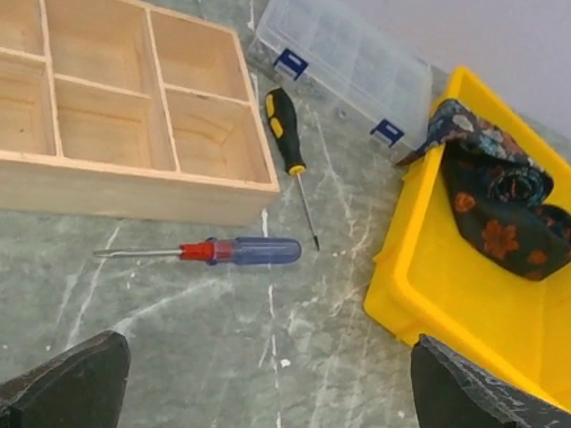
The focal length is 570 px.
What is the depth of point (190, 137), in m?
0.450
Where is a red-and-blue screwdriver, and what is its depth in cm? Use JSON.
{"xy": [251, 250], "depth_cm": 42.4}
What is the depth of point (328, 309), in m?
0.464
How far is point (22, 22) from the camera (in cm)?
39.2
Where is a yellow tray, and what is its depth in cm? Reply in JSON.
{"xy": [517, 324], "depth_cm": 60.0}
